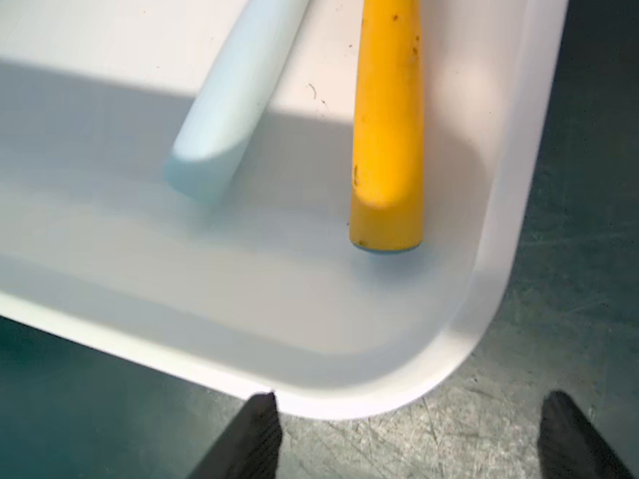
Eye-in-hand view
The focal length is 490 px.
1. Could you estimate how far the spot at pixel column 278, row 97 is from the camera? No need to be exact.
Approximately 20 centimetres.
2. the spot at pixel column 596, row 208 vs the spot at pixel column 96, row 451, which is further away
The spot at pixel column 96, row 451.
3. Which of these is closer to the viewer: the spot at pixel column 561, row 213 or the spot at pixel column 184, row 37?
The spot at pixel column 561, row 213.
